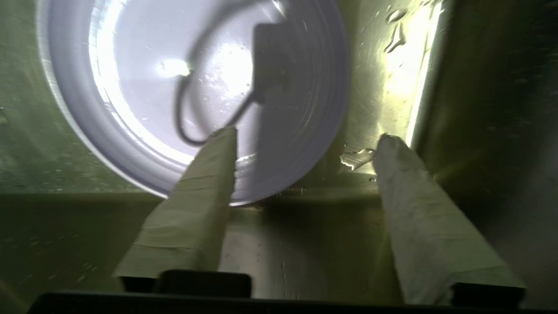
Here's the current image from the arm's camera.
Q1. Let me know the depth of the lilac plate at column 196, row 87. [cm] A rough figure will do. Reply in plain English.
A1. The camera is 21 cm from the lilac plate at column 196, row 87.

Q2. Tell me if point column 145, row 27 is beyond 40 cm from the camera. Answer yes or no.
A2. No

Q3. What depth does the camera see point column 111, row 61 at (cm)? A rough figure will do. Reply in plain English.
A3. Around 20 cm.

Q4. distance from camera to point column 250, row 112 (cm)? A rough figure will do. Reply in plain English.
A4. I'd say 22 cm.

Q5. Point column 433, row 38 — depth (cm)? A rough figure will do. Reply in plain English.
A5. 20 cm, roughly.

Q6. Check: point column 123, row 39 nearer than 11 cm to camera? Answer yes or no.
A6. No

